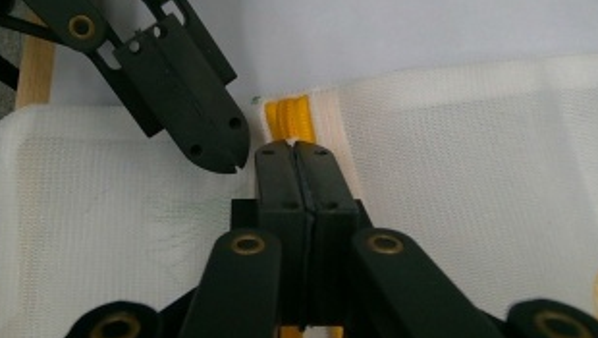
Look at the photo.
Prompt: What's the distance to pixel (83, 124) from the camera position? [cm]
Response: 12.1 centimetres

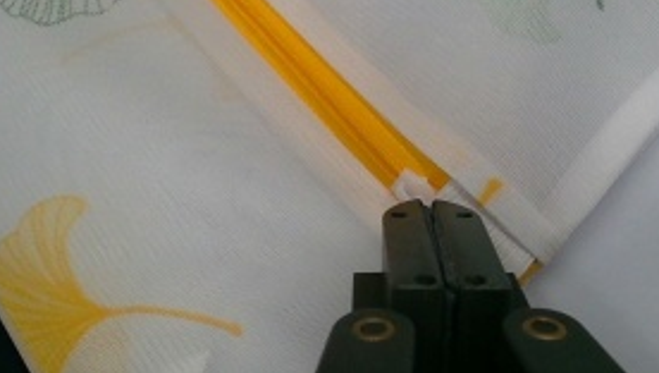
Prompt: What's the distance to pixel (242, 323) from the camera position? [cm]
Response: 12.3 centimetres

